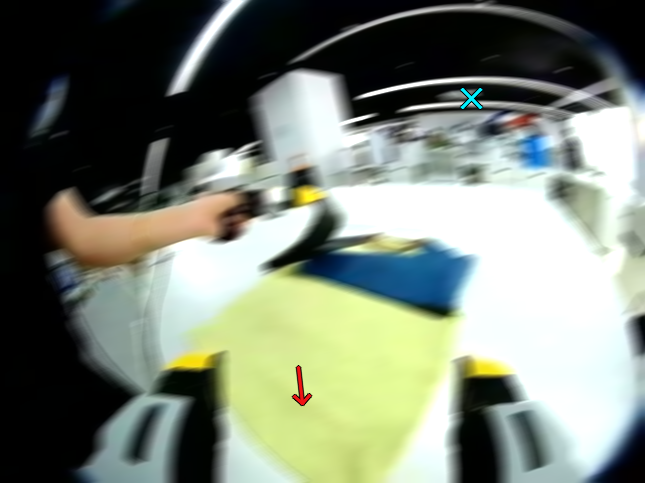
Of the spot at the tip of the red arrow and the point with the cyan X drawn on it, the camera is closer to the spot at the tip of the red arrow.
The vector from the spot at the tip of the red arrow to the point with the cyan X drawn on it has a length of 676.9 cm.
